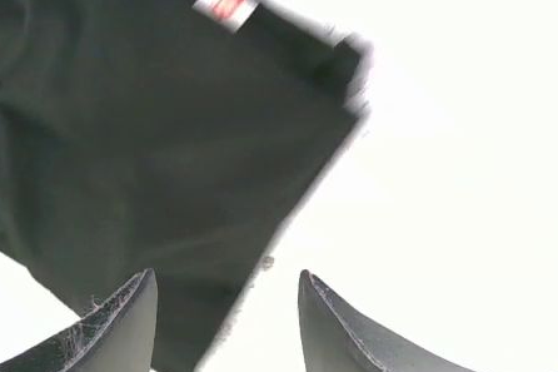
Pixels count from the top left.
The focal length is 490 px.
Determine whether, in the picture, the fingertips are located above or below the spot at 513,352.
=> above
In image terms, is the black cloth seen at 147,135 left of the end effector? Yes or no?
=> yes
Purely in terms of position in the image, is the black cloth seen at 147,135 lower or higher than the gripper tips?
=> higher
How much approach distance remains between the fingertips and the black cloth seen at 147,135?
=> ~14.5 centimeters
